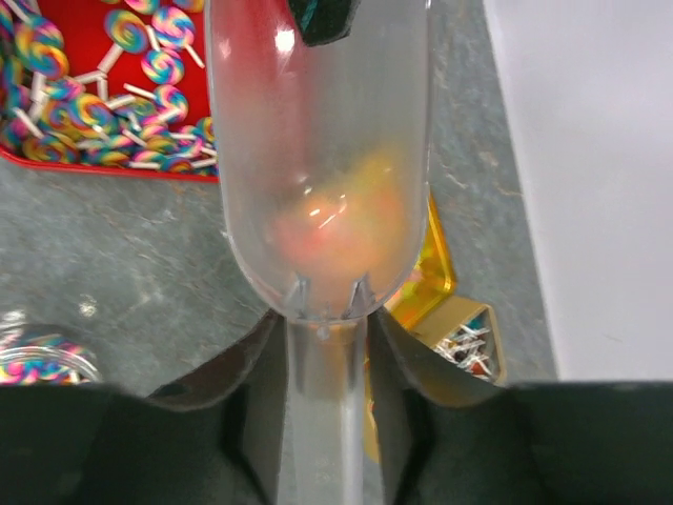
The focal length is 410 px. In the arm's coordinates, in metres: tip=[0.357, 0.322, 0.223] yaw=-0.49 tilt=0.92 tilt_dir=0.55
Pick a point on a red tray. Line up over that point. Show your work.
Red tray: pixel (78, 18)
Going straight down, the gripper lands at: (183, 257)
Error right in the picture ≈ -0.061 m
Error up in the picture ≈ 0.158 m
Picture right, in the arm's axes = (cos(yaw), sin(yaw)) = (cos(-0.49), sin(-0.49)) = (0.882, -0.471)
Picture up, in the arm's axes = (-sin(yaw), cos(yaw)) = (0.471, 0.882)
Move = error right · picture right + error up · picture up = -0.061 · (0.882, -0.471) + 0.158 · (0.471, 0.882) = (0.021, 0.168) m
Target = tip + move = (0.357, 0.322) + (0.021, 0.168) = (0.378, 0.490) m
Distance to move = √(0.021² + 0.168²) = 0.169 m
Lined up before moving (within 0.02 m)? 0.169 ≥ 0.02, so no
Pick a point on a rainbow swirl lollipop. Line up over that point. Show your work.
Rainbow swirl lollipop: pixel (162, 65)
Going straight down, the gripper lands at: (183, 257)
Error right in the picture ≈ -0.012 m
Error up in the picture ≈ 0.137 m
Picture right, in the arm's axes = (cos(yaw), sin(yaw)) = (cos(-0.49), sin(-0.49)) = (0.882, -0.471)
Picture up, in the arm's axes = (-sin(yaw), cos(yaw)) = (0.471, 0.882)
Move = error right · picture right + error up · picture up = -0.012 · (0.882, -0.471) + 0.137 · (0.471, 0.882) = (0.054, 0.126) m
Target = tip + move = (0.357, 0.322) + (0.054, 0.126) = (0.411, 0.448) m
Distance to move = √(0.054² + 0.126²) = 0.137 m
Lined up before moving (within 0.02 m)? 0.137 ≥ 0.02, so no
